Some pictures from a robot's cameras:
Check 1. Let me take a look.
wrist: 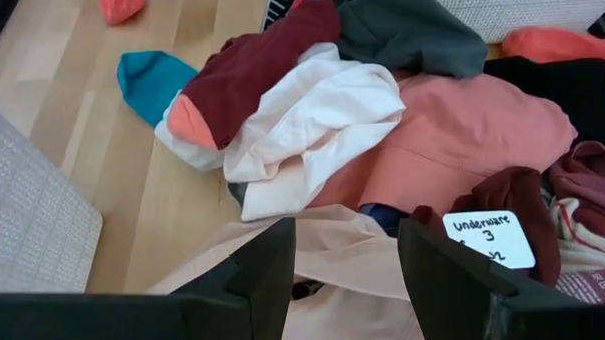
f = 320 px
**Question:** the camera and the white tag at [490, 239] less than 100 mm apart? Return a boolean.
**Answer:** false

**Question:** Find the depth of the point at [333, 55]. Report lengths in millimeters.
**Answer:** 232 mm

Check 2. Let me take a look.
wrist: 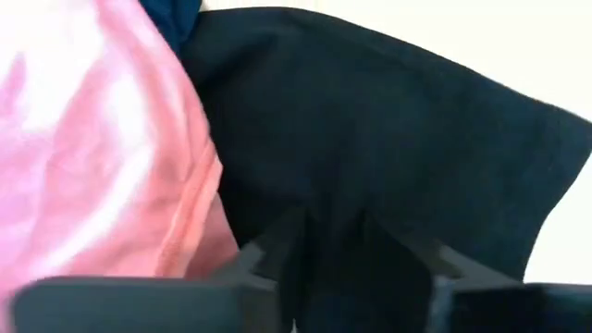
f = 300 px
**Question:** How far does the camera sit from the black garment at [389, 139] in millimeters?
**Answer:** 106 mm

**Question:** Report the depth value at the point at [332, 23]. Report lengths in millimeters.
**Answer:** 111 mm

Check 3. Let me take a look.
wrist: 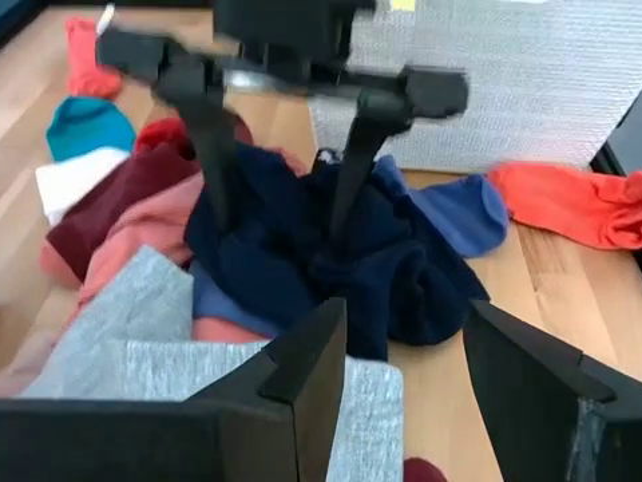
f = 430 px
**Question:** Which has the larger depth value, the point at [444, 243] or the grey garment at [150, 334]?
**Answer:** the point at [444, 243]

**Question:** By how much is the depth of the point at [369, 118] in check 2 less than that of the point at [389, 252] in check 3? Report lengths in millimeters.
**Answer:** 147 mm

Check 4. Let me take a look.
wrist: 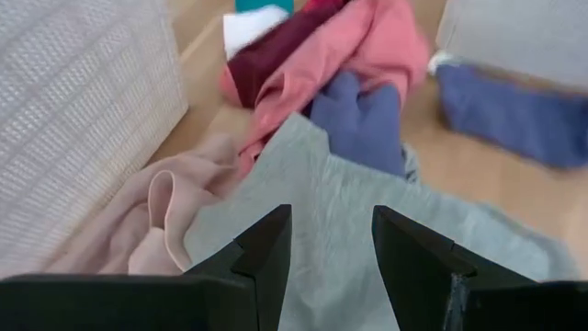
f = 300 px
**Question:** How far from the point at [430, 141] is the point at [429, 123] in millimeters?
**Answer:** 22 mm

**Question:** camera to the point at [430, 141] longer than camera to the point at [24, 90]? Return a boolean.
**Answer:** true

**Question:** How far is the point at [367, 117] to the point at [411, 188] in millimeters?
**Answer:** 55 mm

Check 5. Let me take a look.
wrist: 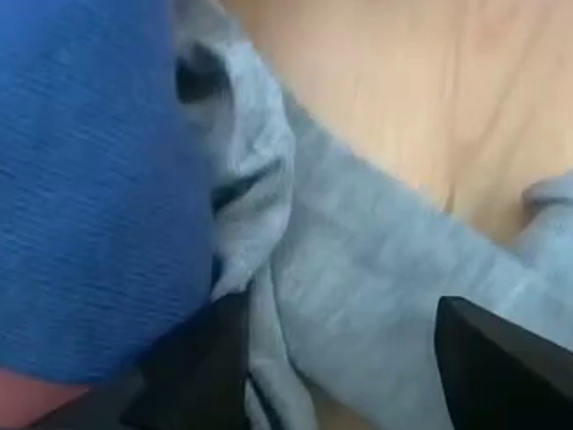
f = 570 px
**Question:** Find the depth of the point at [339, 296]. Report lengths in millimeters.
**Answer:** 115 mm

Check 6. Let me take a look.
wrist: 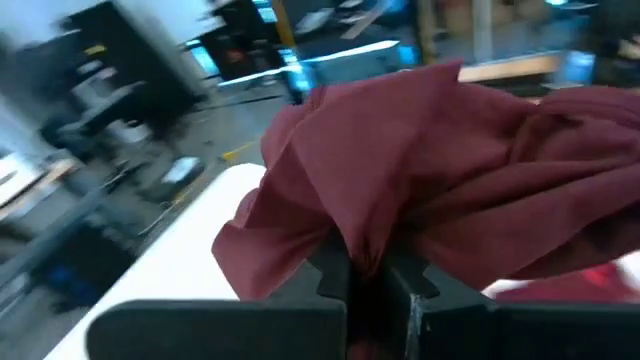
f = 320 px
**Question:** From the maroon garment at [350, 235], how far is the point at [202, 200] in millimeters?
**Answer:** 367 mm

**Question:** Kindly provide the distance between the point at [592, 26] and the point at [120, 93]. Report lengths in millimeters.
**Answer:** 3447 mm

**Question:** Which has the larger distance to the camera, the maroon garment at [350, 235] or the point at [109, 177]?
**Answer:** the point at [109, 177]

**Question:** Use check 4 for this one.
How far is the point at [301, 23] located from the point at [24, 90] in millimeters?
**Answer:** 203 mm

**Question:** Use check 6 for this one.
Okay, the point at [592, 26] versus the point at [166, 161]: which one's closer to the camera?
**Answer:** the point at [592, 26]

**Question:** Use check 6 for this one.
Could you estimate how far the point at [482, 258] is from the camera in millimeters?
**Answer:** 89 mm

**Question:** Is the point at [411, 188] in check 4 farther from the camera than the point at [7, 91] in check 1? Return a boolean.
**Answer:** false

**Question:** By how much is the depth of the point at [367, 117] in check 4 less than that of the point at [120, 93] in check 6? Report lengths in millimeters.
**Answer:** 2801 mm

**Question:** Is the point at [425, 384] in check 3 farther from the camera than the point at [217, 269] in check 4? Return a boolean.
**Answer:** true

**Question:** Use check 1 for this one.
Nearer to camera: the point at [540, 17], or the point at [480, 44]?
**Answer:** the point at [480, 44]

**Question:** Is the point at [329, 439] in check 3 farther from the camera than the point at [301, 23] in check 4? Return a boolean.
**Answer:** false

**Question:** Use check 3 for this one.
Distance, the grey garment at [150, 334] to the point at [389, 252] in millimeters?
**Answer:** 135 mm

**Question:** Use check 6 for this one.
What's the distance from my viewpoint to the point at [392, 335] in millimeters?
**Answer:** 71 mm

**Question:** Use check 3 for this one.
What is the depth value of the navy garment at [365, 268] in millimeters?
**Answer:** 243 mm

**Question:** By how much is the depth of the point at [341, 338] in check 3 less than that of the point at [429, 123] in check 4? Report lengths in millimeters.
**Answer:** 204 mm

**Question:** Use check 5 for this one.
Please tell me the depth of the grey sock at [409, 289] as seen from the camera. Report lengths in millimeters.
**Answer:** 115 mm

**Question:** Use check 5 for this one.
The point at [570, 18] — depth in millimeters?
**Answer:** 137 mm

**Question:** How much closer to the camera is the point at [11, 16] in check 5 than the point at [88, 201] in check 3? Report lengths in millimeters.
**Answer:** 265 mm

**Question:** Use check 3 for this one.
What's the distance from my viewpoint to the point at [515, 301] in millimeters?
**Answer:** 322 mm

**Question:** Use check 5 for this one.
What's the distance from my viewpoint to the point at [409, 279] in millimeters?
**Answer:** 116 mm

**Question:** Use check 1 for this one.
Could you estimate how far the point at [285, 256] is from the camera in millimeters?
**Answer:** 86 mm

